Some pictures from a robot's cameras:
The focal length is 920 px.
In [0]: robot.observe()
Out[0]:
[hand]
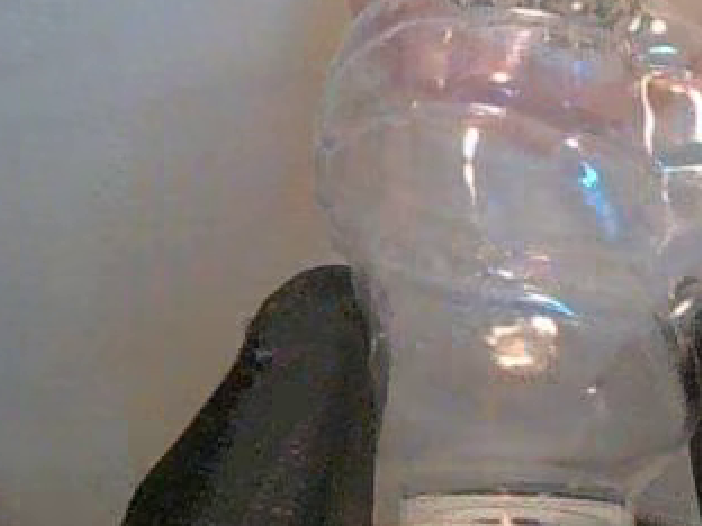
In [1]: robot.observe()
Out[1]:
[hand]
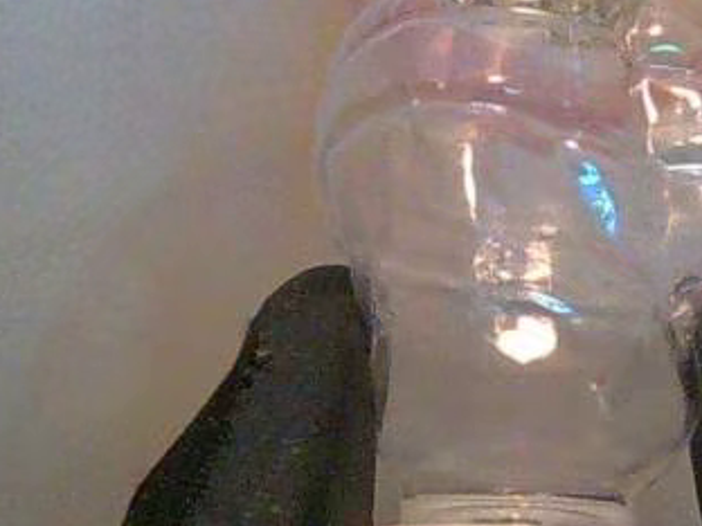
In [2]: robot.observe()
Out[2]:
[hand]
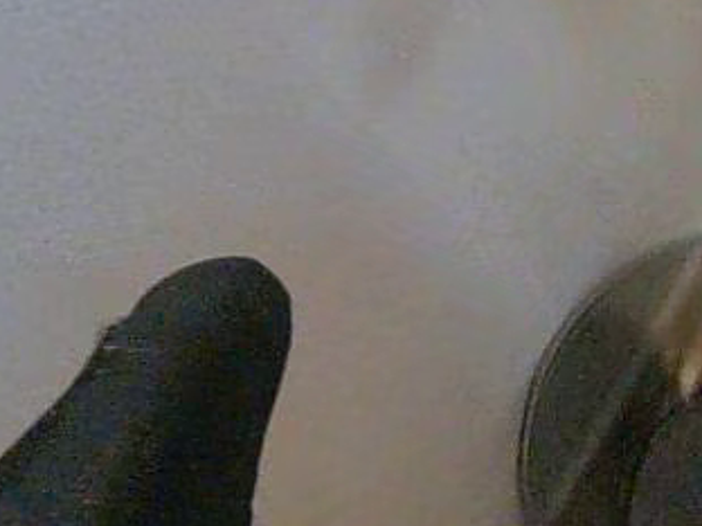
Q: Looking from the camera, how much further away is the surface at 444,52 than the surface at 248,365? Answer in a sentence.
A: Measured from the camera, the surface at 444,52 sits behind the surface at 248,365 by 0.226 m.
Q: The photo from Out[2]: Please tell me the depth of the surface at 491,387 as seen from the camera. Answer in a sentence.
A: Along the camera's viewing axis, the surface at 491,387 is 0.444 m out.
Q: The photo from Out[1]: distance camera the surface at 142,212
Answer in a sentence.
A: The distance from the camera to the surface at 142,212 comes out to 0.348 m.
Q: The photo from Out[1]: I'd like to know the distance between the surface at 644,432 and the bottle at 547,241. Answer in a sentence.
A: The surface at 644,432 and the bottle at 547,241 sit about 0.020 m from each other.
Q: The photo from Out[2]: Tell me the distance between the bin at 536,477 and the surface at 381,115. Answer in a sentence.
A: A string stretched from the bin at 536,477 to the surface at 381,115 would measure 0.283 m.
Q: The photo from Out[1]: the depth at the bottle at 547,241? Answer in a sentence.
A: The bottle at 547,241 lies at roughly 0.083 m from the camera.
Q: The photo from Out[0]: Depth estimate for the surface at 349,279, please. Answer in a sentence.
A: From the lens, the surface at 349,279 is about 0.094 m away.
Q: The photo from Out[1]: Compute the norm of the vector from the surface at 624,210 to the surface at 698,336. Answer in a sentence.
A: A straight line from the surface at 624,210 to the surface at 698,336 would be 0.014 m long.
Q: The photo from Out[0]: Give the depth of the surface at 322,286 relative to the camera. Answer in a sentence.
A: From where the picture was taken, the surface at 322,286 is about 0.095 m away.
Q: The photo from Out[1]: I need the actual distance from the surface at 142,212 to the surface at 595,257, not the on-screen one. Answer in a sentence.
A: The estimated distance from the surface at 595,257 to the surface at 142,212 is 0.284 m.
